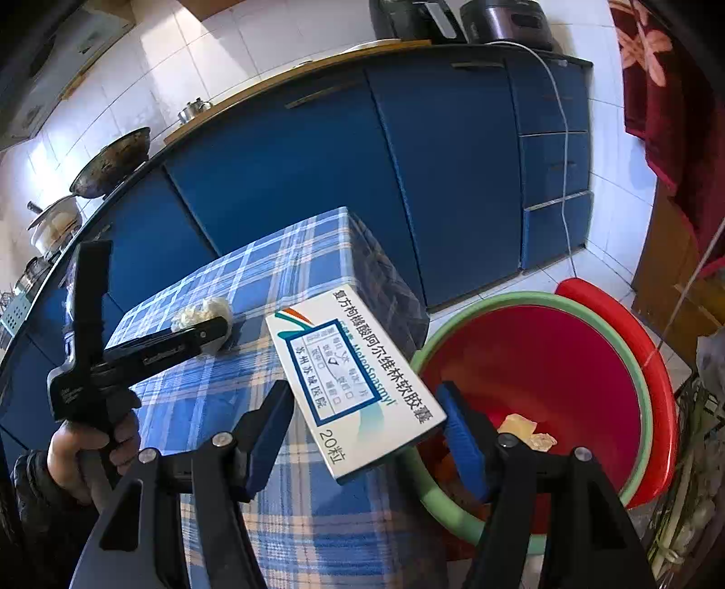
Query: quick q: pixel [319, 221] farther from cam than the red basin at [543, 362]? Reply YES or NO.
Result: YES
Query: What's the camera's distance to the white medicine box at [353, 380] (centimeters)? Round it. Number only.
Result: 11
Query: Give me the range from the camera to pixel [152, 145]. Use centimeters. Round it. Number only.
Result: 69
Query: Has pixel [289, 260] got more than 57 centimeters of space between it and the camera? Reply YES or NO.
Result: NO
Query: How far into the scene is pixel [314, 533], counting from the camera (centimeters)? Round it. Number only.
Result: 12
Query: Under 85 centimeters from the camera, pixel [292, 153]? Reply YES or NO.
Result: YES
